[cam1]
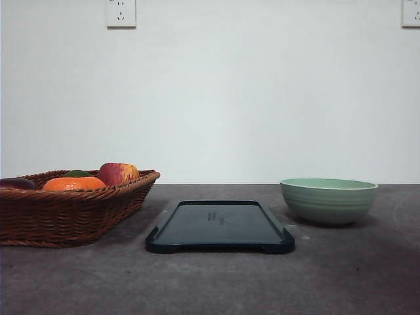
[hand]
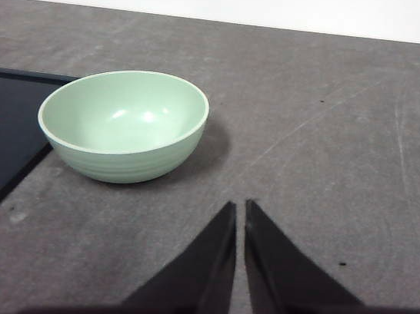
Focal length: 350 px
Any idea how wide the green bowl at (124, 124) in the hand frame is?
About 12.1 cm, judging by the image.
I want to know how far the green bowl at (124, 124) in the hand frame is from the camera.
35.8 cm from the camera.
